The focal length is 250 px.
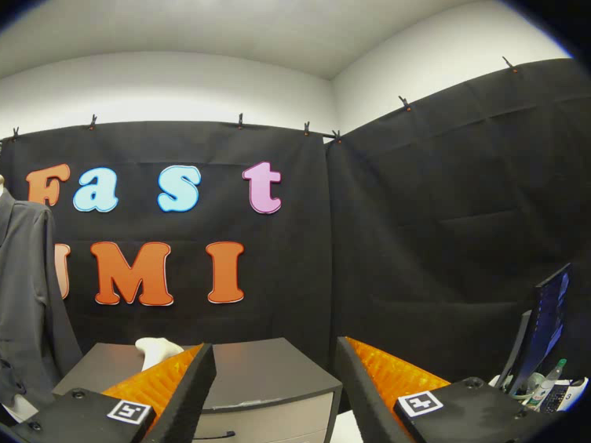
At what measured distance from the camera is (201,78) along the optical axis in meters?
1.502

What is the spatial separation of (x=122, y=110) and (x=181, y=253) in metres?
1.175

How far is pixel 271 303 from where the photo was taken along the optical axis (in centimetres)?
125.5

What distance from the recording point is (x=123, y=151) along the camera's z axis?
39.45 inches

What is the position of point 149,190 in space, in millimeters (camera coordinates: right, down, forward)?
(-689, -178, 1053)

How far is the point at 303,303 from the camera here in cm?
132.2

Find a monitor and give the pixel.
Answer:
(545,317)

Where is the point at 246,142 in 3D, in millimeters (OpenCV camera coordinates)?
(-257, -501, 1305)

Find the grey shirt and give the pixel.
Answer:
[3, 302]

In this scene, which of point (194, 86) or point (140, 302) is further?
point (194, 86)

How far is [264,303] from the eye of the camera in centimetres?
124.1

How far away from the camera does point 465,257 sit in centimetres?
81.4

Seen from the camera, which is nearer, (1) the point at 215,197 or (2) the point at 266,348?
(2) the point at 266,348

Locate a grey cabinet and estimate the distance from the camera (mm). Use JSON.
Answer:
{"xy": [266, 412], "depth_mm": 347}

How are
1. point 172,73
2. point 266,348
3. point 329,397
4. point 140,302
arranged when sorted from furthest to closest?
1. point 172,73
2. point 140,302
3. point 266,348
4. point 329,397

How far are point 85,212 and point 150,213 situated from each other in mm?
349

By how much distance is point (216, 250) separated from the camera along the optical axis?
1.173 metres

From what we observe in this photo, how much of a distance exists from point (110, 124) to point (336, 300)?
5.602 feet

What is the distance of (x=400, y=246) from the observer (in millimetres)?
1105

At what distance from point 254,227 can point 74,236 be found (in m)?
0.929
